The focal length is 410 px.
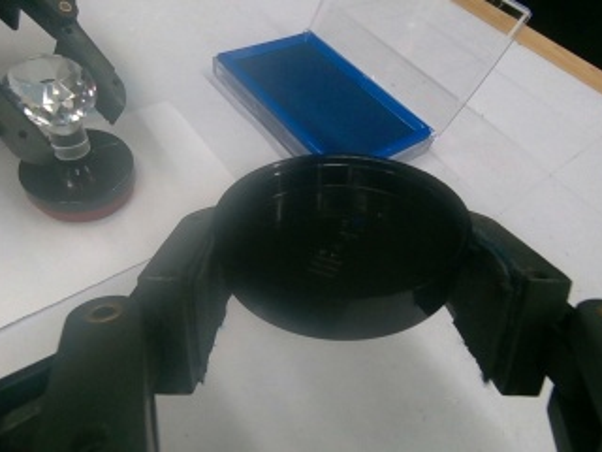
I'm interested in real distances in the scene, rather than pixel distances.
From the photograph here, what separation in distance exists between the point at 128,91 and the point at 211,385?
19.8 cm

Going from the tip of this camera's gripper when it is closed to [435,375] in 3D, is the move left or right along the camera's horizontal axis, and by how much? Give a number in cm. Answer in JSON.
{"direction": "right", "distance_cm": 5.2}

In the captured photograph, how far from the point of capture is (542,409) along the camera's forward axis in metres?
0.18

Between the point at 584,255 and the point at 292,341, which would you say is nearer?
the point at 292,341

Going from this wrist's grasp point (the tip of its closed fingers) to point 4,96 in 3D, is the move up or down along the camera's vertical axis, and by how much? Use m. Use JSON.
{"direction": "up", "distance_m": 0.056}

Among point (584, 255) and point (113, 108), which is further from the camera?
point (584, 255)

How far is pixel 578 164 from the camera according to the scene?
29.9 cm

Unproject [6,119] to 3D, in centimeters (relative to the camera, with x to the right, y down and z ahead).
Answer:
(-11.4, -4.1, 15.7)

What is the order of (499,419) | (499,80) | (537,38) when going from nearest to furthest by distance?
(499,419) < (499,80) < (537,38)

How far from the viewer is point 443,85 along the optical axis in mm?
271

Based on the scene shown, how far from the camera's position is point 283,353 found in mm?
179

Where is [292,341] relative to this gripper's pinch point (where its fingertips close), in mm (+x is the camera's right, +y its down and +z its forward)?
(-12, 45, 70)

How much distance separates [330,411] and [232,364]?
45mm

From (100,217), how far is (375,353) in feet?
0.49

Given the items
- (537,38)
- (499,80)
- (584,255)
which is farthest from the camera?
(537,38)

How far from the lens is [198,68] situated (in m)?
0.29

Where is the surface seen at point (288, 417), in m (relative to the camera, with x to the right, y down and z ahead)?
(-0.005, 0.076, 0.163)

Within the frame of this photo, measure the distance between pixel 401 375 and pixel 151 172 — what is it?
16.7 cm

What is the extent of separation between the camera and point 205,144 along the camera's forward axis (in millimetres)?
249

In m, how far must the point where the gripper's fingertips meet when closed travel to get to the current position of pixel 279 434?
0.09

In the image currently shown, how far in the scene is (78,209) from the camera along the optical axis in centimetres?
19.3

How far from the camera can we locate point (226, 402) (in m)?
0.16

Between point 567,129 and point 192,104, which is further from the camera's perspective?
point 567,129

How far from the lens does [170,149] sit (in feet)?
0.79

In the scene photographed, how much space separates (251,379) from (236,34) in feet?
0.89

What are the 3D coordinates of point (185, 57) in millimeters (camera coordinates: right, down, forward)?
(-85, -124, 299)
